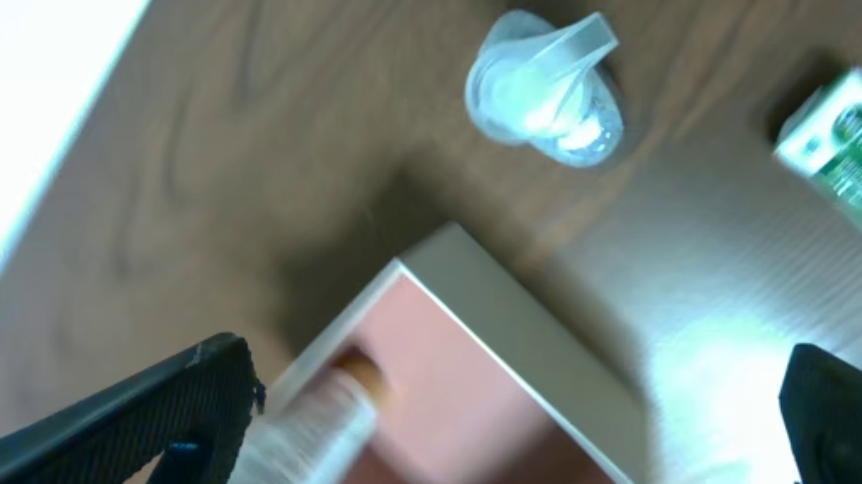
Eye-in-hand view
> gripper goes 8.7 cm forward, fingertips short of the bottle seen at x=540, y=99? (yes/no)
yes
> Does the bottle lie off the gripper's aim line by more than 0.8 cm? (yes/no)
yes
